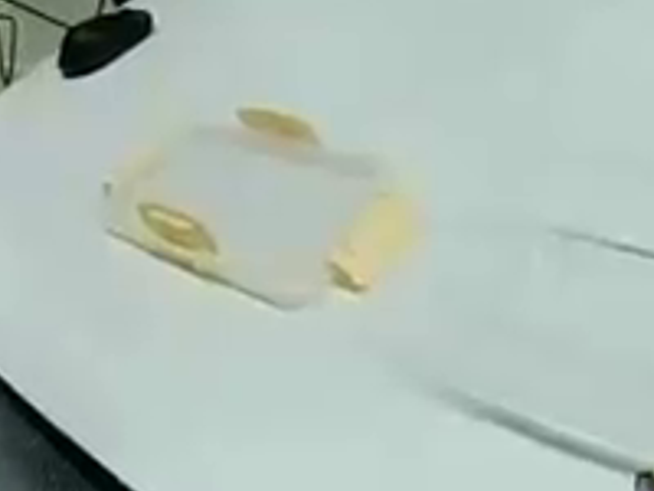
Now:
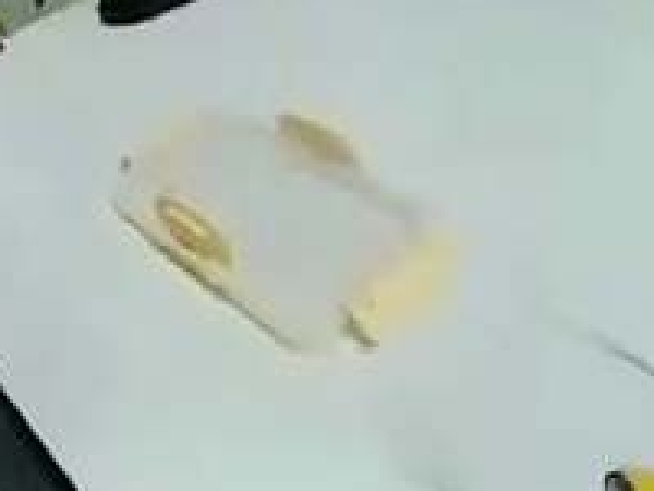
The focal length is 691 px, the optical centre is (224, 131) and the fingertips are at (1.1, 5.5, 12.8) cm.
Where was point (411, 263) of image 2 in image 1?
[382, 212]
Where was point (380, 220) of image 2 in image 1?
[349, 183]
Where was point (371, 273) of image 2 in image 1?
[348, 228]
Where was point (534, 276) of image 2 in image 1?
[499, 195]
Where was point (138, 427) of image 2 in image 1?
[159, 408]
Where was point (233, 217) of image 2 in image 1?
[212, 210]
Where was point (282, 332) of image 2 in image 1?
[275, 296]
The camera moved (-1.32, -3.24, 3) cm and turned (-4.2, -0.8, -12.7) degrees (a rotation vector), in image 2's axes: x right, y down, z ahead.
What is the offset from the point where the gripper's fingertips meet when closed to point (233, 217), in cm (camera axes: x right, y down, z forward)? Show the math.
Match in image 1: (212, 210)
Lens distortion: small
With the camera's turn undone = (212, 210) rotated by (4.2, 0.8, 12.7) degrees = (210, 156)
Disparity in y = 156 - 217 = -61 px
Pixels from centre = 156 - 131 = 25 px
Depth = (focal length · move down - pixels from centre · move ahead) / disparity = (691 · (-3.24) - 25 · 3) / (-61) = (-2238.84 - 75) / (-61) = -2313.84 / (-61) = 37.9 cm
Right of the camera = (x - centre x) · depth / focal length = (233 - 224) · 37.9 / 691 = 0.5 cm
Down from the camera = (y - centre y) · depth / focal length = (217 - 131) · 37.9 / 691 = 4.7 cm
From the fingertips = (right, down, depth) - fingertips = (0.5, 4.7, 37.9) - (1.1, 5.5, 12.8) = (-0.6, -0.8, 25.1) cm
Between the fingers? no
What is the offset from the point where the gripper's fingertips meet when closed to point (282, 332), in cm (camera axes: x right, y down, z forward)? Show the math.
Match in image 1: (275, 296)
Lens distortion: small
With the camera's turn undone = (275, 296) rotated by (4.2, 0.8, 12.7) degrees = (252, 252)
Disparity in y = 252 - 332 = -80 px
Pixels from centre = 252 - 131 = 121 px
Depth = (focal length · move down - pixels from centre · move ahead) / disparity = (691 · (-3.24) - 121 · 3) / (-80) = (-2238.84 - 363) / (-80) = -2601.84 / (-80) = 32.5 cm
Right of the camera ≈ 2.8 cm
Down from the camera ≈ 9.7 cm
From the fingertips = (right, down, depth) - fingertips = (2.8, 9.7, 32.5) - (1.1, 5.5, 12.8) = (1.7, 4.2, 19.7) cm
Between the fingers? no
